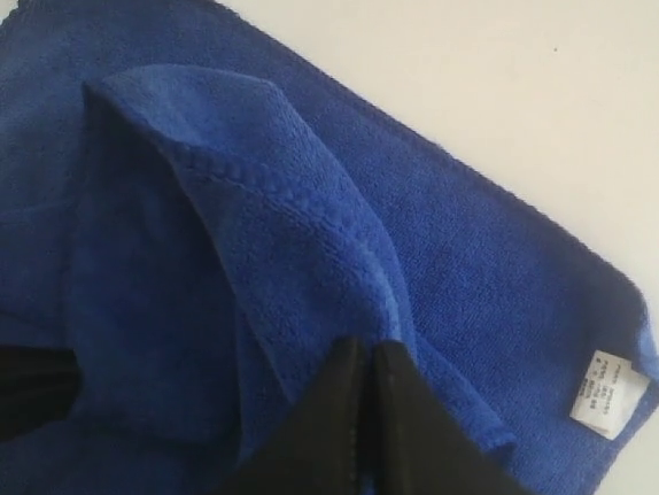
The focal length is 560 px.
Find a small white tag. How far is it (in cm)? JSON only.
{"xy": [611, 392], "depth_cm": 21.0}
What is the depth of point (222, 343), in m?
0.182
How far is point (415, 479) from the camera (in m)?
0.069
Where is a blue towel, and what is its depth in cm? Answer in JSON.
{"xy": [215, 214], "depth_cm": 13.8}
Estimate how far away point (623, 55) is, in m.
0.233
